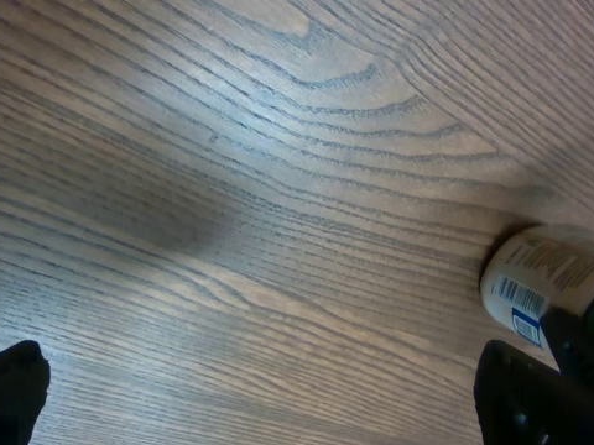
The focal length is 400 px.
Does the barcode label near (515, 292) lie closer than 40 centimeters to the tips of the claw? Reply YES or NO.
YES
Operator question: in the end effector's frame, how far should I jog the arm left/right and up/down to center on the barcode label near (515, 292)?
15.3 centimeters to the right, 6.1 centimeters down
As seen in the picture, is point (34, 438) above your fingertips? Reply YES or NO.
NO
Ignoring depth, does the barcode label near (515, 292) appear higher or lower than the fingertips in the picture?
higher
